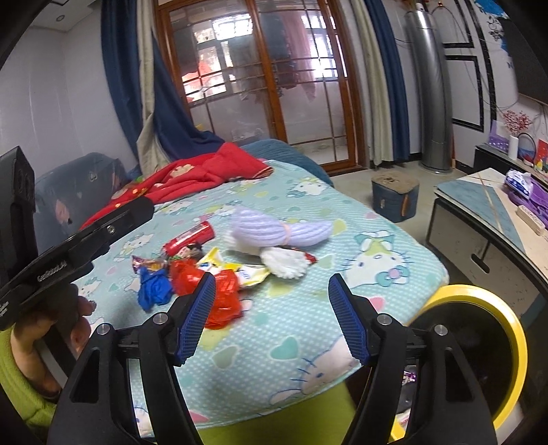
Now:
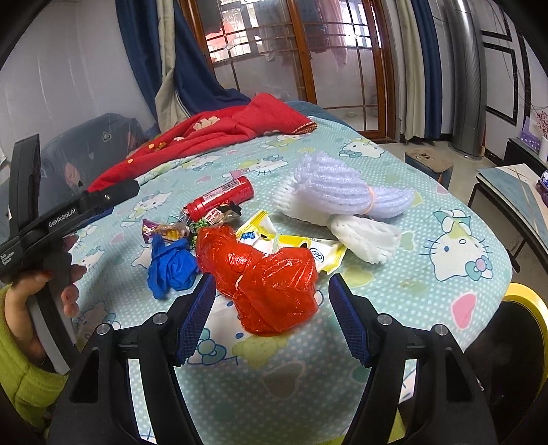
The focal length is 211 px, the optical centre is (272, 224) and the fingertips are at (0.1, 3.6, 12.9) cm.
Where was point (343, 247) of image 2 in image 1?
[268, 269]
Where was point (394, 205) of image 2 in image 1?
[310, 236]
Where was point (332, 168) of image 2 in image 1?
[250, 217]
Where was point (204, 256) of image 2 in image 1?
[176, 280]
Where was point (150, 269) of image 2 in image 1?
[139, 291]
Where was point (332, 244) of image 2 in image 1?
[259, 268]
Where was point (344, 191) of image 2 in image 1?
[260, 231]
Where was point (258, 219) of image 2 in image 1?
[212, 253]
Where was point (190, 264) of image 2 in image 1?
[167, 286]
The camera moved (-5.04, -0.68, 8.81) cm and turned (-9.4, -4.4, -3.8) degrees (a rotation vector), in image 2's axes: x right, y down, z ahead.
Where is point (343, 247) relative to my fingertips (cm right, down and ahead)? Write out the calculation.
In image 1: (268, 269)
Lens distortion: small
With the camera's turn undone = (268, 269) rotated by (9.4, 4.4, 3.8) degrees = (282, 234)
Shift in x = 282 - 343 = -61 px
Pixels from centre = 282 - 272 = 10 px
Depth = (focal length * move right - pixels from centre * move ahead) / shift = (211 * (-5.04) - 10 * 8.81) / (-61) = (-1063.44 - 88.1) / (-61) = -1151.54 / (-61) = 18.9 cm
Right of the camera ~ 6.7 cm
Down from the camera ~ 2.1 cm
Offset = (right, down, depth) - fingertips = (6.7, 2.1, 18.9) - (0.1, 3.6, 12.9) = (6.6, -1.5, 6.0) cm
Between the fingers? no
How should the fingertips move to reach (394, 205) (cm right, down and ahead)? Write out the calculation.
In image 1: (310, 236)
Lens distortion: too large to triangulate
Depth ~ 18.4 cm
Right of the camera ~ 12.2 cm
Down from the camera ~ -1.9 cm
Offset = (right, down, depth) - fingertips = (12.2, -1.9, 18.4) - (0.1, 3.6, 12.9) = (12.1, -5.5, 5.5) cm
Between the fingers? no
